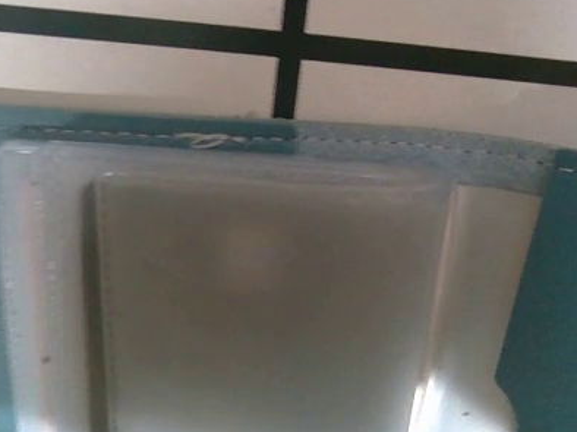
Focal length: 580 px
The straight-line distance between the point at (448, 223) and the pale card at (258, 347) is 3.7 cm.
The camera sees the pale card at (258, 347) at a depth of 9.4 cm.
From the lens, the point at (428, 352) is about 10.1 cm away.
